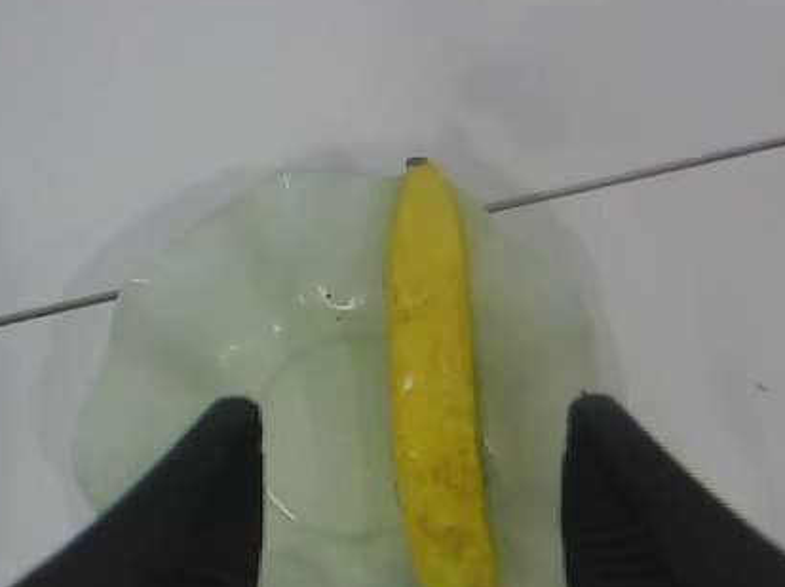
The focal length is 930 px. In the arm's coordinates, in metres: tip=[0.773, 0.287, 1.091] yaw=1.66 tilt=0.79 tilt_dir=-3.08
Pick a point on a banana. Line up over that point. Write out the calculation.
Banana: at (438, 458)
Going straight down, the gripper lands at: (385, 586)
Gap right in the picture ≈ 0.021 m
Gap up in the picture ≈ 0.046 m
Picture right, in the arm's axes = (cos(yaw), sin(yaw)) = (cos(1.66), sin(1.66)) = (-0.089, 0.996)
Picture up, in the arm's axes = (-sin(yaw), cos(yaw)) = (-0.996, -0.089)
Move = gap right · picture right + gap up · picture up = 0.021 · (-0.089, 0.996) + 0.046 · (-0.996, -0.089) = (-0.048, 0.017) m
Target = tip + move = (0.773, 0.287) + (-0.048, 0.017) = (0.725, 0.304) m
Distance to move = √((-0.048)² + 0.017²) = 0.051 m
Already lined up (within 0.02 m)? 0.051 ≥ 0.02, so no
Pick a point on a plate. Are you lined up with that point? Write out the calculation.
Plate: at (259, 306)
Going straight down, the gripper lands at: (385, 586)
Gap right in the picture ≈ -0.060 m
Gap up in the picture ≈ 0.118 m
Picture right, in the arm's axes = (cos(yaw), sin(yaw)) = (cos(1.66), sin(1.66)) = (-0.089, 0.996)
Picture up, in the arm's axes = (-sin(yaw), cos(yaw)) = (-0.996, -0.089)
Move = gap right · picture right + gap up · picture up = -0.060 · (-0.089, 0.996) + 0.118 · (-0.996, -0.089) = (-0.112, -0.070) m
Target = tip + move = (0.773, 0.287) + (-0.112, -0.070) = (0.661, 0.217) m
Distance to move = √((-0.112)² + (-0.070)²) = 0.132 m
Lined up (within 0.02 m)? 0.132 ≥ 0.02, so no
